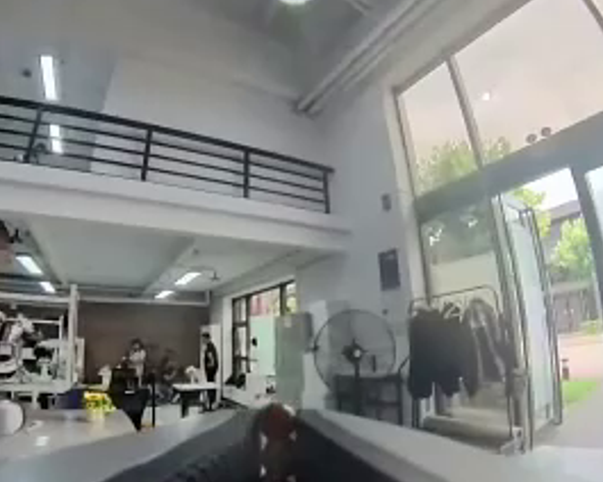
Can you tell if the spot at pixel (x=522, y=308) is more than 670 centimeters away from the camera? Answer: No
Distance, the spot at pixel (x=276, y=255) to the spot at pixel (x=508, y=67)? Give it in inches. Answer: Estimated: 168.0 inches.
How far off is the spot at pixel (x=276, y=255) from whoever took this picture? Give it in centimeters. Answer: I'd say 574.4 centimeters.
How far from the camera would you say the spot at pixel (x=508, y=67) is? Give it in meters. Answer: Somewhere near 3.285 meters.
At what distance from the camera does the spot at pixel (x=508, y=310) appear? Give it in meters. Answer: I'd say 3.039 meters.
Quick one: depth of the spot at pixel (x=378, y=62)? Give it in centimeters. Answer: About 437.6 centimeters.
